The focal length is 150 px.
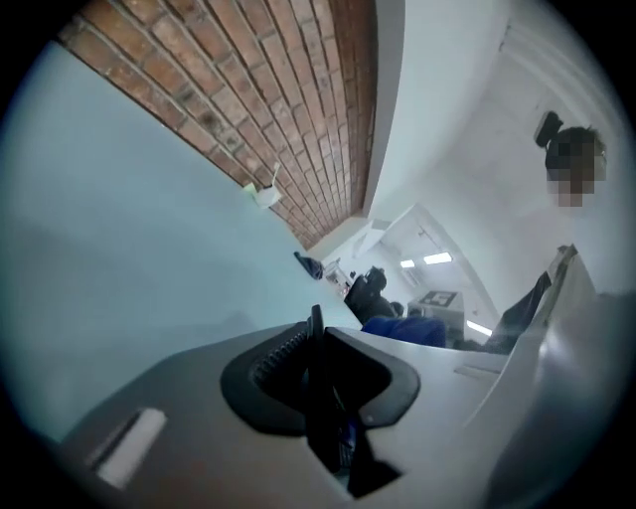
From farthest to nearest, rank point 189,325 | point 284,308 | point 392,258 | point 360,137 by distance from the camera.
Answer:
point 392,258 > point 360,137 > point 284,308 > point 189,325

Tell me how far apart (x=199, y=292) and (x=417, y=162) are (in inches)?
63.68

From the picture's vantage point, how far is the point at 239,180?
494mm

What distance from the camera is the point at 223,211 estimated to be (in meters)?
0.285

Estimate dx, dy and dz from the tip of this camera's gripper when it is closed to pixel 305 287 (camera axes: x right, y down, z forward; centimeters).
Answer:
(-4.1, 4.7, 30.3)

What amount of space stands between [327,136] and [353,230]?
4.054 ft

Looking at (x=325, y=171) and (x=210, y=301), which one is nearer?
(x=210, y=301)

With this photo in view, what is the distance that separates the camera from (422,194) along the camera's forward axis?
1.639 metres

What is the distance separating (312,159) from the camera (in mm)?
635

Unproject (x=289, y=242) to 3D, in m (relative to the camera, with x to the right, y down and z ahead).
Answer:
(-0.117, -0.042, 0.626)

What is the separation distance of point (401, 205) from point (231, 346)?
6.713ft

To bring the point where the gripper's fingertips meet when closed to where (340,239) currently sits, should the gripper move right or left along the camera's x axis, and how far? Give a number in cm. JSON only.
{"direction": "right", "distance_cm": 25.9}

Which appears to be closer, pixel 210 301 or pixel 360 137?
pixel 210 301

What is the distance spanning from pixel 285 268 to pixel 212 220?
209 millimetres

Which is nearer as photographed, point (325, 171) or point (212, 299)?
point (212, 299)

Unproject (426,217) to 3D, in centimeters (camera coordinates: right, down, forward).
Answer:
(144.7, -46.2, 170.9)

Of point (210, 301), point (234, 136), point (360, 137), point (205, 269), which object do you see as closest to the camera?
point (210, 301)

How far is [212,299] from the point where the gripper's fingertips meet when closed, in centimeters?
12.7

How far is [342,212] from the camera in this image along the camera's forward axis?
1.424 meters

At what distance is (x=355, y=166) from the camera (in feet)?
2.917

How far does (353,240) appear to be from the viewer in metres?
1.832

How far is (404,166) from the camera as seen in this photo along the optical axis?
0.985m

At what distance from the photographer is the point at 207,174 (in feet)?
0.996

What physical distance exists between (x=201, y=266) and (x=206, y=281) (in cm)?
2.1

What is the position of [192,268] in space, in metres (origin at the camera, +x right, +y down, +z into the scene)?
(-0.141, 0.019, 0.141)

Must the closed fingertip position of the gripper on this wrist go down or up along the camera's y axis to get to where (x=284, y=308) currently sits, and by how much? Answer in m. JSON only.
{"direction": "down", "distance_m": 0.047}

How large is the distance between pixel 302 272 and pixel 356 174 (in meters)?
0.857
